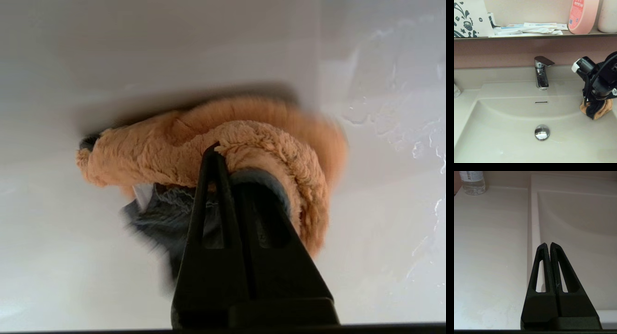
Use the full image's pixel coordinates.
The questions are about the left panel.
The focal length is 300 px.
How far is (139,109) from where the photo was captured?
190 mm

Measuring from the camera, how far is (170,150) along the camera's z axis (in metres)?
0.152

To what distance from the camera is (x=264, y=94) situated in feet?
0.677

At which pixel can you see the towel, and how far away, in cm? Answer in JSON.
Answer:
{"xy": [169, 153], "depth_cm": 15.2}

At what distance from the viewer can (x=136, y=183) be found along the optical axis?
0.552 ft

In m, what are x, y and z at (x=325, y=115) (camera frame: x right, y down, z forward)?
(0.074, -0.038, 0.222)

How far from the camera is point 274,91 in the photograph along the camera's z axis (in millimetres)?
207

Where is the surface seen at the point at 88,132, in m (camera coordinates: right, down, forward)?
(-0.088, -0.023, 0.192)

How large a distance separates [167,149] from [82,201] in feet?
0.330

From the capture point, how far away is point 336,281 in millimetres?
261

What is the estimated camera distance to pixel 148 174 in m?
0.161

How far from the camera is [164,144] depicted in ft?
0.504
